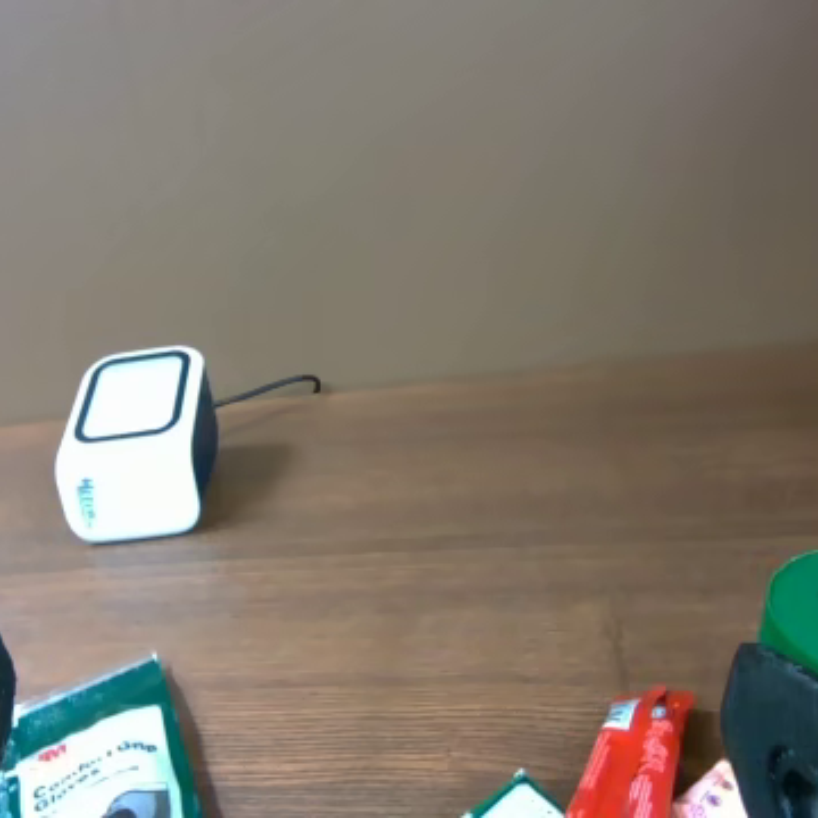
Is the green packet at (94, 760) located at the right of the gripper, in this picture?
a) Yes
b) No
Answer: b)
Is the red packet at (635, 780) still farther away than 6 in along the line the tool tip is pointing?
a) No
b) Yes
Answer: a)
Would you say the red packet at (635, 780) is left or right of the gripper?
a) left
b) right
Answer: b)
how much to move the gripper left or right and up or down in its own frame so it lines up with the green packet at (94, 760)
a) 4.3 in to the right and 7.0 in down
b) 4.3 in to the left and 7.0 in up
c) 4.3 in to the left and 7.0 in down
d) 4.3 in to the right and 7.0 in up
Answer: c)
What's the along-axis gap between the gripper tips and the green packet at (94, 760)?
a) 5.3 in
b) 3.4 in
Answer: a)
